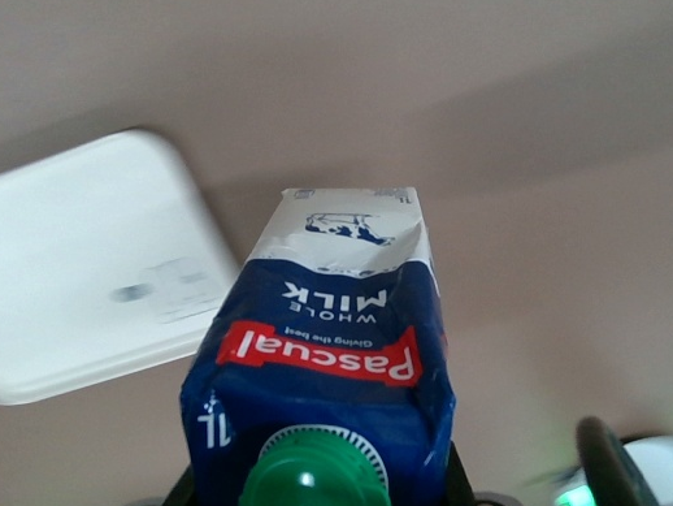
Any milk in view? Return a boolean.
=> true
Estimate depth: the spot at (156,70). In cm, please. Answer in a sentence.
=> The estimated depth of the spot at (156,70) from the camera is 39.2 centimeters.
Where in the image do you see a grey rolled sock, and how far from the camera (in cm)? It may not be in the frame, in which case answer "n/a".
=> n/a
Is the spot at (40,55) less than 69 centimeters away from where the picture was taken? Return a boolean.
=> true
